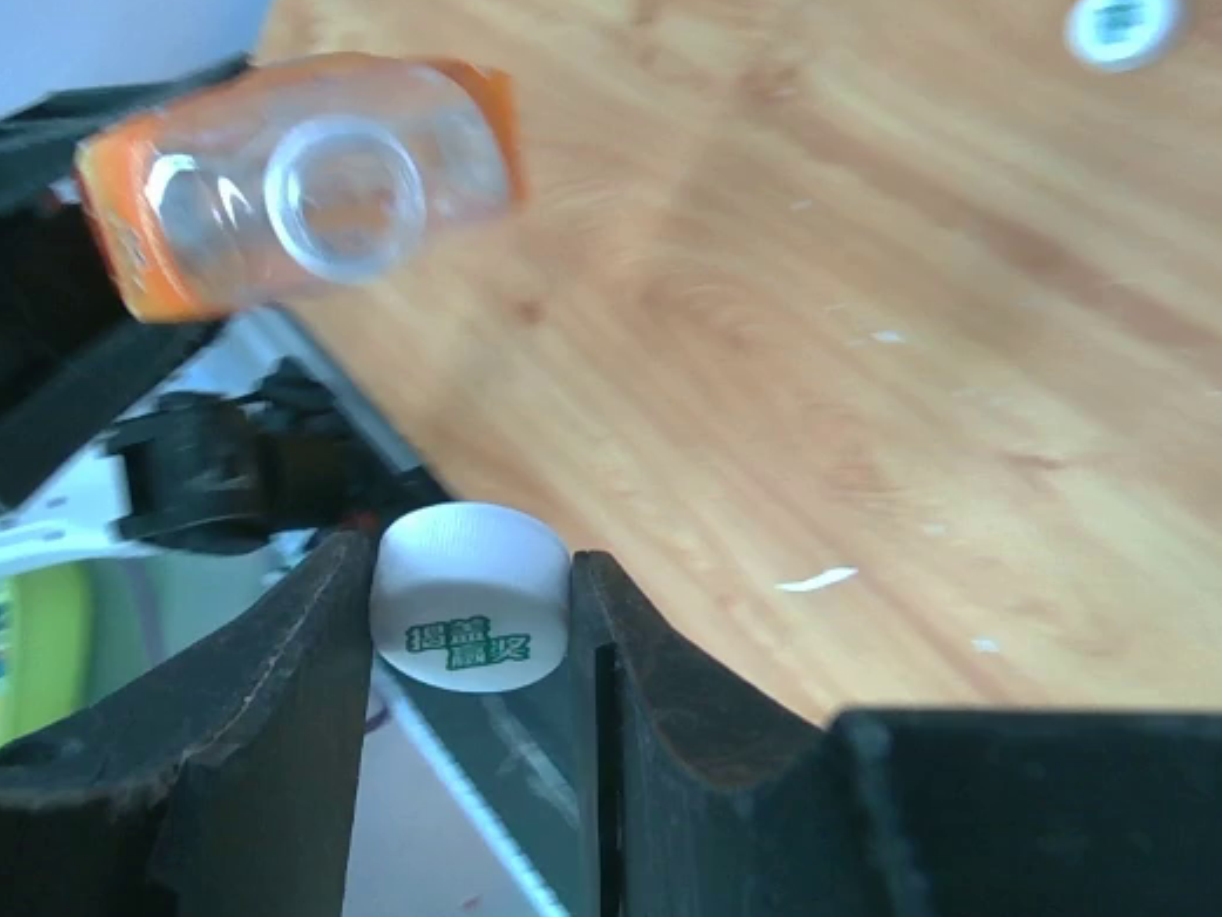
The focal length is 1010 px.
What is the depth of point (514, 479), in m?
0.550
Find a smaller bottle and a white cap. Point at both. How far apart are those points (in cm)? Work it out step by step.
Smaller bottle: at (268, 186), depth ≈ 21.6 cm
White cap: at (467, 601), depth ≈ 13.8 cm
Difference in the image plane ≈ 8.9 cm
Depth difference = 21.6 - 13.8 = 7.8 cm
Straight-line distance = √(difference in the image plane² + depth difference²) = √(8.9² + 7.8²) = 11.8 cm
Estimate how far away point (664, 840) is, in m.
0.066
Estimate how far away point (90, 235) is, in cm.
29.8
